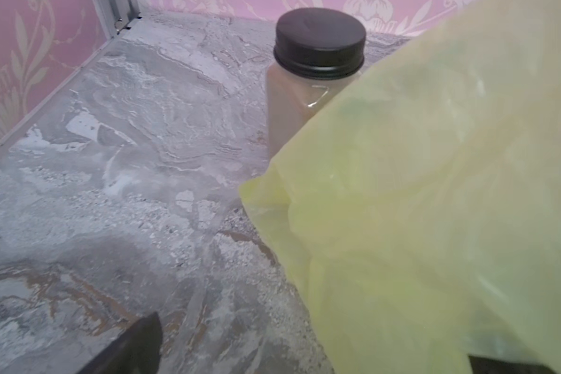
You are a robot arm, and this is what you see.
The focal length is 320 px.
**from the fingertips, is the black lid under 17 centimetres away**
yes

